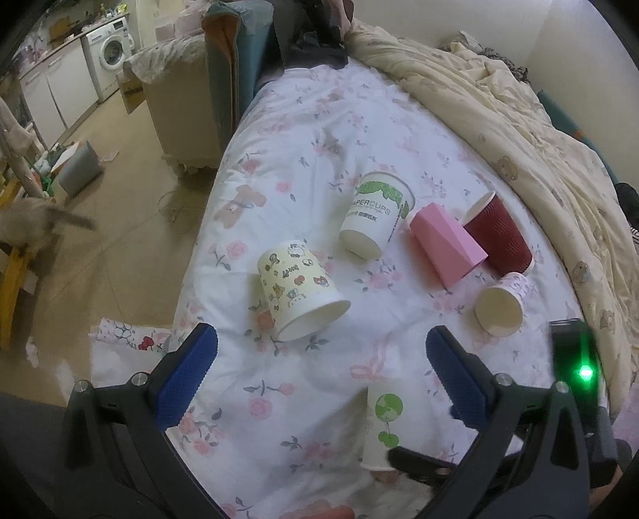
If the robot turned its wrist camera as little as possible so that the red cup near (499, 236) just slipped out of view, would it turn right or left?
Left

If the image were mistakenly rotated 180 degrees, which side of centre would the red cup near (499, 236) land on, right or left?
Left

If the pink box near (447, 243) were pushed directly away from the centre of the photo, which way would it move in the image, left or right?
Right

